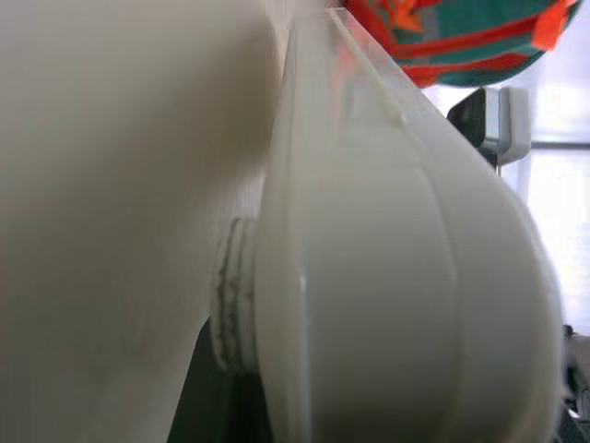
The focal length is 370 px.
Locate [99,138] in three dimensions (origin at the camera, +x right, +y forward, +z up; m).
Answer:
(-0.048, 0.089, 0.021)

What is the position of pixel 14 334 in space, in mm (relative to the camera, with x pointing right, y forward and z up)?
(-58, 73, -23)

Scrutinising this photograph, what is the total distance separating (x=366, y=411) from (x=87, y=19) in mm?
99

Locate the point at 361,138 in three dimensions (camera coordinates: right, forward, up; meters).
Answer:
(0.013, 0.069, 0.016)

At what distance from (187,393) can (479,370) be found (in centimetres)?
4.8

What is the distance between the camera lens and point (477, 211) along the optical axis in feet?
0.186

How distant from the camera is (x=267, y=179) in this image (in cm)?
6.5

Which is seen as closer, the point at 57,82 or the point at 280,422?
the point at 280,422

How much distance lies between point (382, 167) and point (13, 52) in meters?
0.072

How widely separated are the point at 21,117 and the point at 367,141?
0.221 ft

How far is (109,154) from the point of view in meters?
0.092

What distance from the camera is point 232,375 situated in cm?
6.2

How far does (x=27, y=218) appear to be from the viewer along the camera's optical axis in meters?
0.074

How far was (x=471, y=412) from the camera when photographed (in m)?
0.051

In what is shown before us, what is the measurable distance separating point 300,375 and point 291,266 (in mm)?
15

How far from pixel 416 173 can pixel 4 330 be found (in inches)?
3.34

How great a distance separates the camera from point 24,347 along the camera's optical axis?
76mm

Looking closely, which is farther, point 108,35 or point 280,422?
point 108,35

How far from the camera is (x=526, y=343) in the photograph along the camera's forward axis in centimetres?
5.0

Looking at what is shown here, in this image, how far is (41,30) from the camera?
0.072 metres
